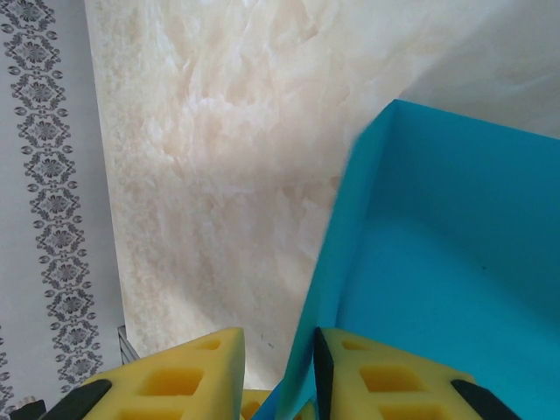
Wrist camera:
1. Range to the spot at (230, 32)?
20.8 cm from the camera.
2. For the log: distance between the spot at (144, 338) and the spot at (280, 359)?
Straight line: 34.9 cm.
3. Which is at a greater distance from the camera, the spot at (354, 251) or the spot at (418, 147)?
The spot at (354, 251) is further.
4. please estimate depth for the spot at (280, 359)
21.4 cm.
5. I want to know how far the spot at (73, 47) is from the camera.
Its depth is about 56.1 cm.
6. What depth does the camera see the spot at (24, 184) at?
About 54.0 cm from the camera.
